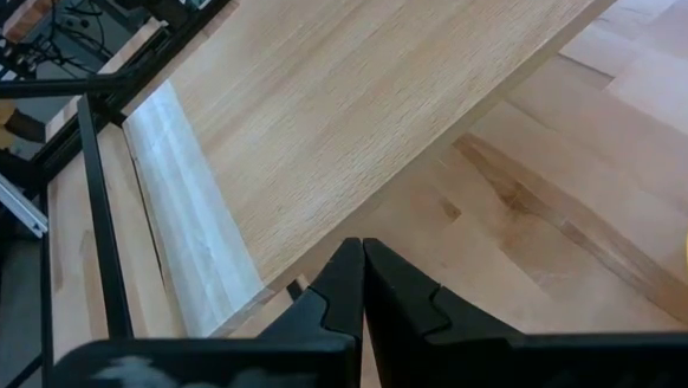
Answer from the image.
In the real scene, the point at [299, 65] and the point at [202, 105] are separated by 7 cm, point to point.
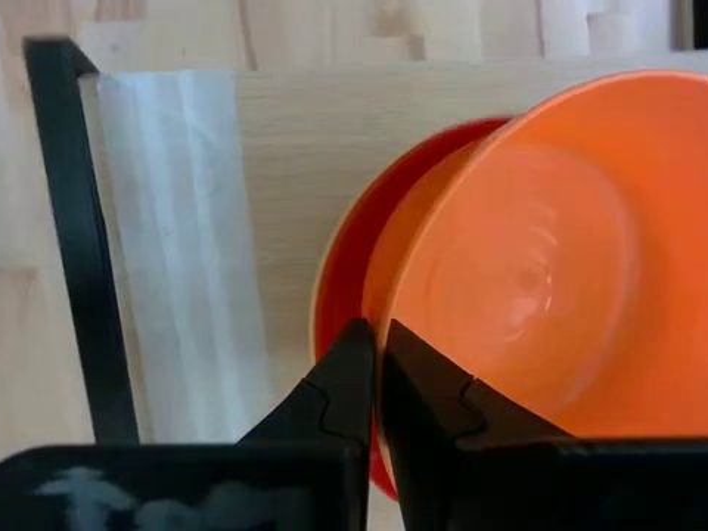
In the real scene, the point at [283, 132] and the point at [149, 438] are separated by 12 cm, point to point.
